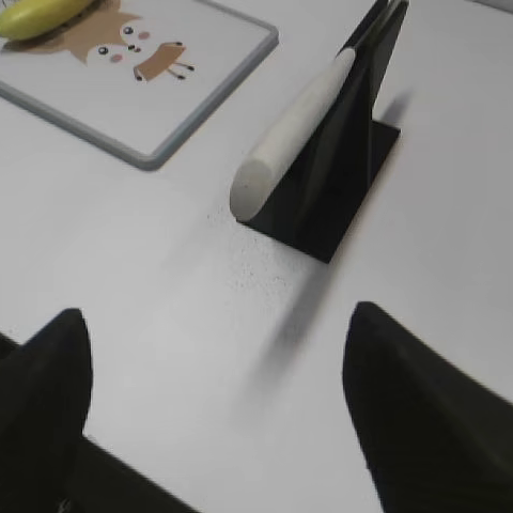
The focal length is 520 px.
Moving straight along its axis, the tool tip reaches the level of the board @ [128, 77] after 0.404 m.
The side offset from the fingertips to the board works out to 0.077 m to the left.
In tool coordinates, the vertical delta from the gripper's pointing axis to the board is 0.006 m up.
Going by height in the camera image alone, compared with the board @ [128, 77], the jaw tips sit lower.
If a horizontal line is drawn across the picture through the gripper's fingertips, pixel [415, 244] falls above it.
